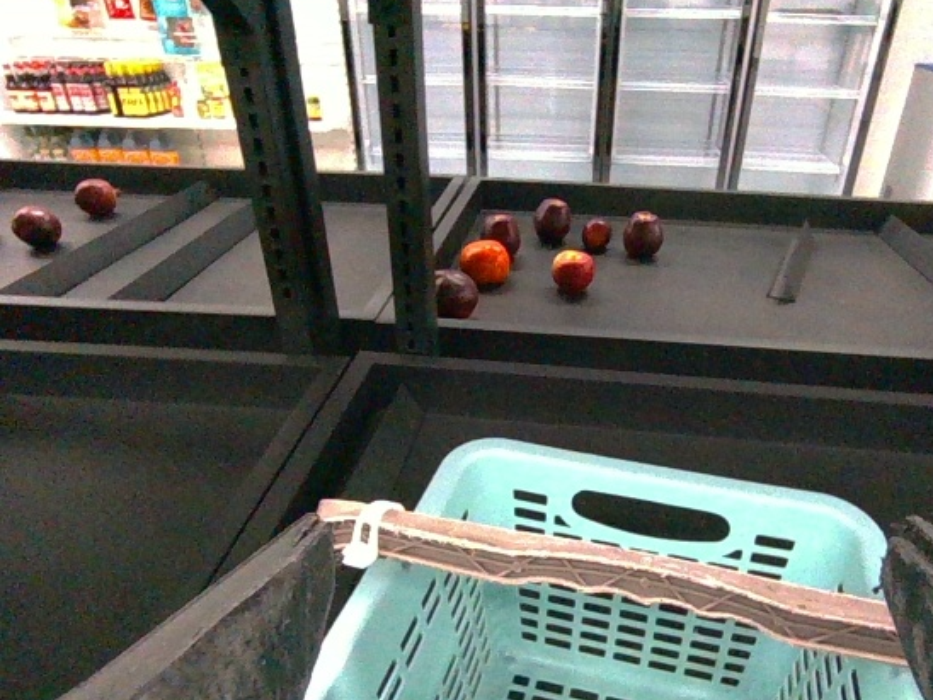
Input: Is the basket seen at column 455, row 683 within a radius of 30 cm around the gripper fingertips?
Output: No.
